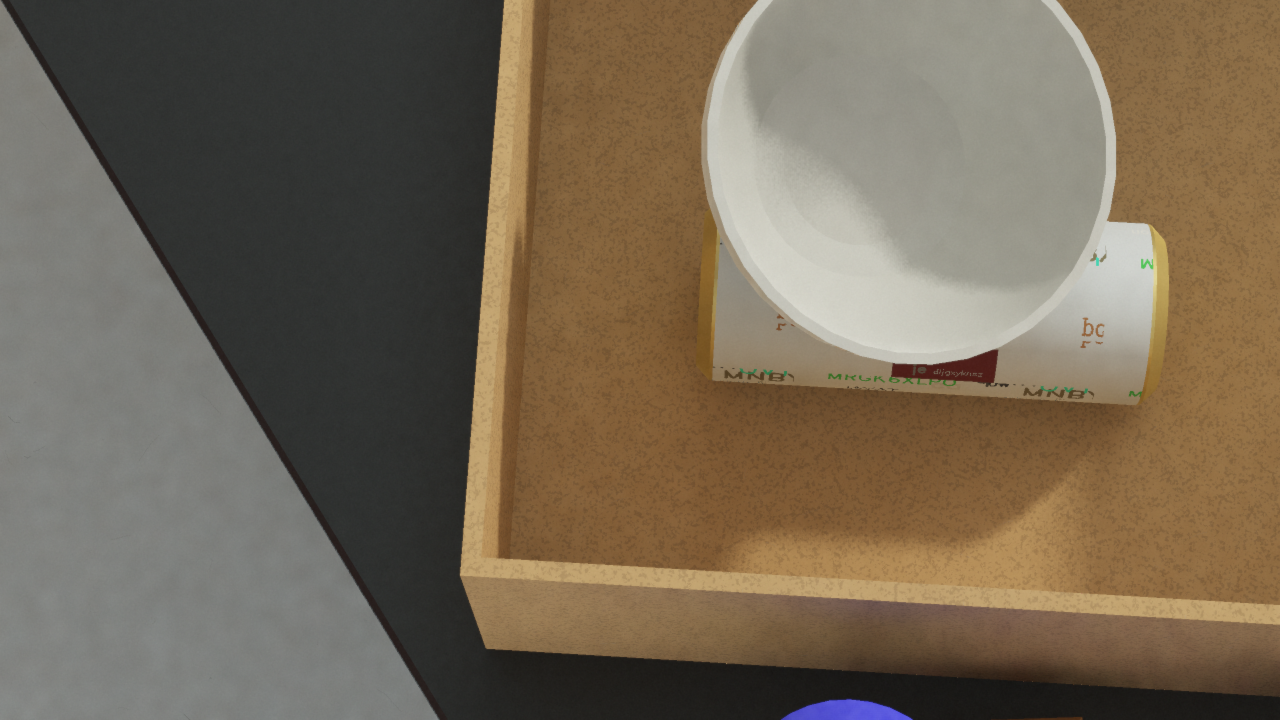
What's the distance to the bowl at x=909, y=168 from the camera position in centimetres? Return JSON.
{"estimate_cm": 94.5}
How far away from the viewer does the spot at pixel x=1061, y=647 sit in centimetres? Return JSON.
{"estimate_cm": 90.9}
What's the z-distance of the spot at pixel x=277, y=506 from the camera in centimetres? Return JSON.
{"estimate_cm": 188.5}
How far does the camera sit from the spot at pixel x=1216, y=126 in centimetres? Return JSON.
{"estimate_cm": 100.9}
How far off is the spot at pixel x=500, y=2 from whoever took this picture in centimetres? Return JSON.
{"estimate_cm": 102.4}
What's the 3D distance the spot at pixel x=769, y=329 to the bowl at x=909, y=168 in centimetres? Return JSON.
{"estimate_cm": 6.1}
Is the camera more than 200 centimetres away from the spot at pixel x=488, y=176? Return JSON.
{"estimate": false}
